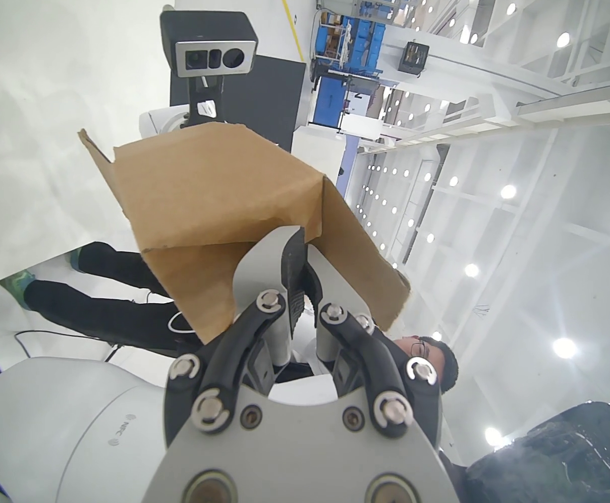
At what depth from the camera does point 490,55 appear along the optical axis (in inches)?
181.58

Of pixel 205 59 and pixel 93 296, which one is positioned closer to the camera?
pixel 205 59

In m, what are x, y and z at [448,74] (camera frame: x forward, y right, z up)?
(4.950, 3.096, 3.824)

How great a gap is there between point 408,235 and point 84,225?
23.211 ft

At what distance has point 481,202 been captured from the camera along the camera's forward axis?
4687 millimetres

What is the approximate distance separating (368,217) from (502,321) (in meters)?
4.895

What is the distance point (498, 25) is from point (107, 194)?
7.220m

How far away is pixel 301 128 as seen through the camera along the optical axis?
1166mm

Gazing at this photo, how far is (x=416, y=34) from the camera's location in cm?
477.0

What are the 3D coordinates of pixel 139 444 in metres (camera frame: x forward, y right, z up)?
(0.254, -0.187, -0.219)

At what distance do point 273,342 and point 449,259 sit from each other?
5.864m

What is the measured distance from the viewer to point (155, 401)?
12.22 inches

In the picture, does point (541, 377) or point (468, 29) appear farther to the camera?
point (468, 29)

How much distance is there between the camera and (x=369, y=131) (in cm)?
636.6

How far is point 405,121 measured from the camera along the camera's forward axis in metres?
6.765

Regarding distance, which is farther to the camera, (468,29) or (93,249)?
(468,29)

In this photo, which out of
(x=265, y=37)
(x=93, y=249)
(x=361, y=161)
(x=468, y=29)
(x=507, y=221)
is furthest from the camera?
(x=361, y=161)

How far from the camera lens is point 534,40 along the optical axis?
3.841m

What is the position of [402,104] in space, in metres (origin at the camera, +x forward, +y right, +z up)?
(6.705, 2.792, 4.185)

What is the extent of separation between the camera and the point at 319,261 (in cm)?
11.9

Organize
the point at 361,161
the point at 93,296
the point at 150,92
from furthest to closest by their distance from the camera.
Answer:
the point at 361,161 > the point at 93,296 > the point at 150,92

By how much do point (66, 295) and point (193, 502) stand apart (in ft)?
3.950

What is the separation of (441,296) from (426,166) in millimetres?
3567
